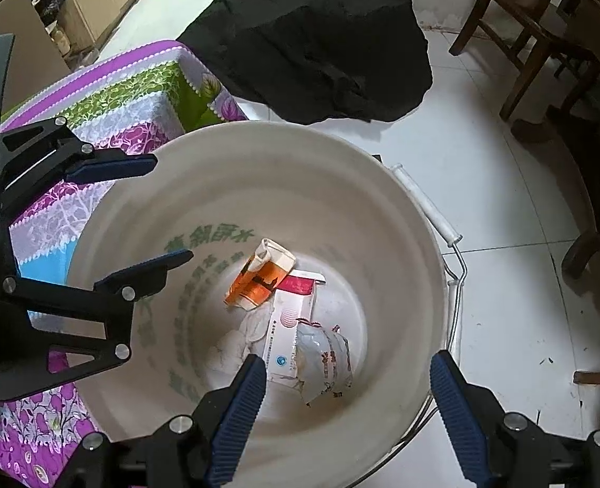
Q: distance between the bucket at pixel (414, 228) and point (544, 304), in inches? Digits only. 31.6
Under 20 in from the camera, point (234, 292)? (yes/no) yes
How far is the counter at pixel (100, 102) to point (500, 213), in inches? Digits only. 38.3
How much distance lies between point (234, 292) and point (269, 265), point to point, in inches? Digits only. 2.1
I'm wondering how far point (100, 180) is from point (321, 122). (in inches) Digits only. 34.7
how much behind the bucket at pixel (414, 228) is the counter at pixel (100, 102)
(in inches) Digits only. 6.0
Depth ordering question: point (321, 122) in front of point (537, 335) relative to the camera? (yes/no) no
